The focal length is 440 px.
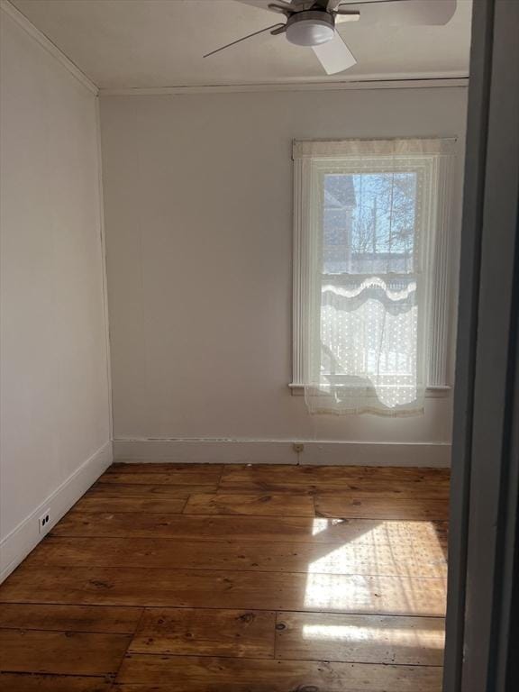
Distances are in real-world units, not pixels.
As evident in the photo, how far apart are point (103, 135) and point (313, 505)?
2.84 metres

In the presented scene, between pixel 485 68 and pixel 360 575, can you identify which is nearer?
pixel 485 68

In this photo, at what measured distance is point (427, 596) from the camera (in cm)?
192

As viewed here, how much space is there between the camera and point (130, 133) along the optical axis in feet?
10.1

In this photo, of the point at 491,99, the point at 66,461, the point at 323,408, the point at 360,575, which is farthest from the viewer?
the point at 323,408

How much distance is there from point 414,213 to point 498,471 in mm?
2784

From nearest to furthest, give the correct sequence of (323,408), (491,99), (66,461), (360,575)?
(491,99) < (360,575) < (66,461) < (323,408)

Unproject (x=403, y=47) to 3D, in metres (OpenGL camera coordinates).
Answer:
(0.82, 1.70, -2.52)

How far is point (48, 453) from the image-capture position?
2432mm

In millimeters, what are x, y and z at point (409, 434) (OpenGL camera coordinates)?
(1093, -647, -3229)

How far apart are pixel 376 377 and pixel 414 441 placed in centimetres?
59

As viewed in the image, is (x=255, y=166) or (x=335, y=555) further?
(x=255, y=166)

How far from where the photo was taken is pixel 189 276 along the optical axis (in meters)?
3.18

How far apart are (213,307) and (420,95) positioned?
199 centimetres

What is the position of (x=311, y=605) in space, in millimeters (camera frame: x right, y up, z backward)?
(216, -1086, -1851)

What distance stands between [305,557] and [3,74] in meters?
2.68

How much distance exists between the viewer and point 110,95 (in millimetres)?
3049

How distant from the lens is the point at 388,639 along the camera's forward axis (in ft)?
5.52

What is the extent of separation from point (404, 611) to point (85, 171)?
302 centimetres

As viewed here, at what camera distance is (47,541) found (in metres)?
2.33

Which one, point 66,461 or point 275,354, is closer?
point 66,461

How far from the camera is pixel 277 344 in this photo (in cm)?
320

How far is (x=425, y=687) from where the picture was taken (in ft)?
4.84
